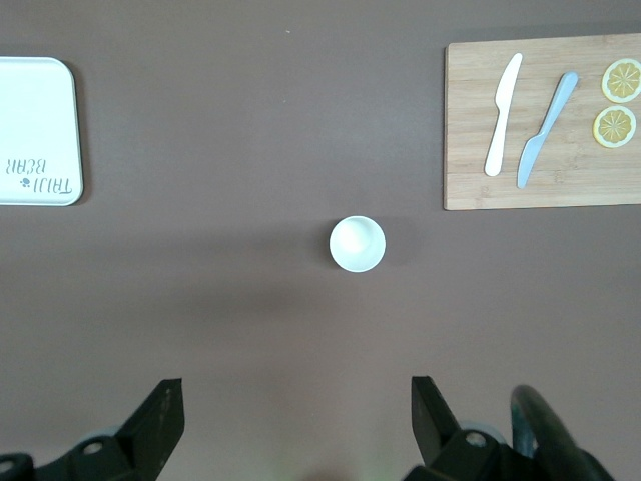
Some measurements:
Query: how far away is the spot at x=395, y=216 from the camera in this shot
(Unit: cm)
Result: approx. 60.6 centimetres
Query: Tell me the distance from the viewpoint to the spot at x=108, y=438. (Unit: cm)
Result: approx. 10.8 centimetres
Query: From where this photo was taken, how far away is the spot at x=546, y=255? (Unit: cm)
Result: approx. 60.7 centimetres
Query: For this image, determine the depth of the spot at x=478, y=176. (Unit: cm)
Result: approx. 58.0 centimetres
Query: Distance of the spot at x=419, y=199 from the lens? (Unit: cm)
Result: approx. 60.0 centimetres
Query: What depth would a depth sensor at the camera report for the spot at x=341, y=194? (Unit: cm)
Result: approx. 60.3 centimetres
